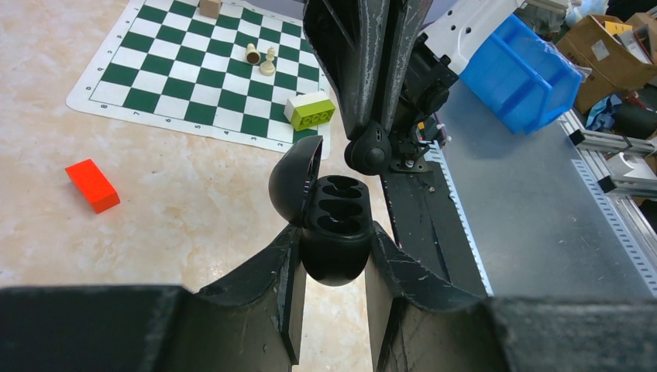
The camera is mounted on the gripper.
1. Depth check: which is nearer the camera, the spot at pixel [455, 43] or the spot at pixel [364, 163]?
The spot at pixel [364, 163]
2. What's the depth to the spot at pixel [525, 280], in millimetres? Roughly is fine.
487mm
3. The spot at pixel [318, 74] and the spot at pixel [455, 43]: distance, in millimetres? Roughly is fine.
243mm
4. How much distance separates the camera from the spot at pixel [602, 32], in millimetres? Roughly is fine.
2432mm
